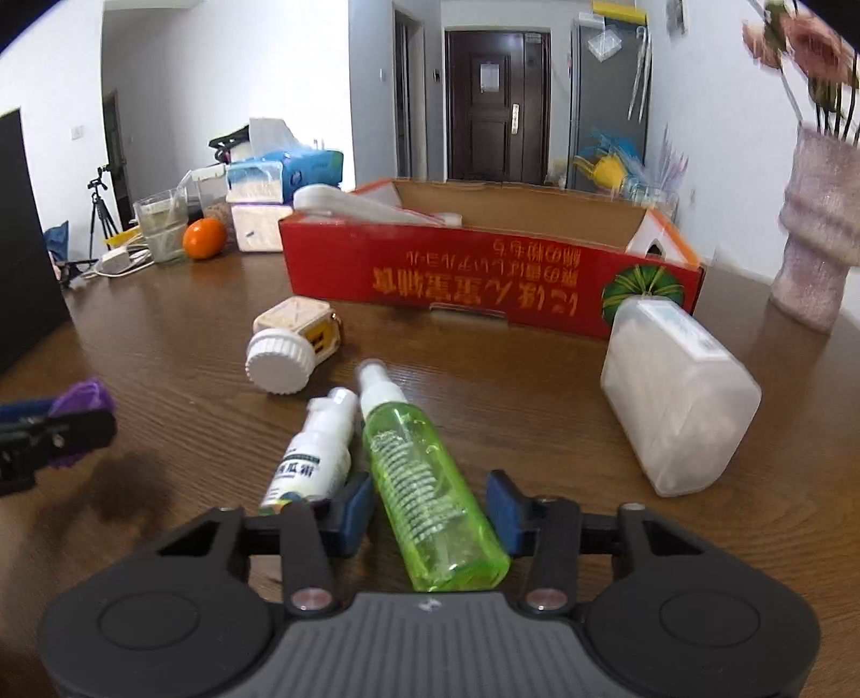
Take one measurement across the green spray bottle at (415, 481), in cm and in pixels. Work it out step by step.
Actual span: about 2.7 cm
Opposite edges: (382, 500), (453, 461)
Span in pixels = sqrt((453 - 382)^2 + (500 - 461)^2) = 81 px
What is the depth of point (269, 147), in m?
0.41
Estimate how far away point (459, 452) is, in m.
0.19
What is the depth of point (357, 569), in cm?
14.1
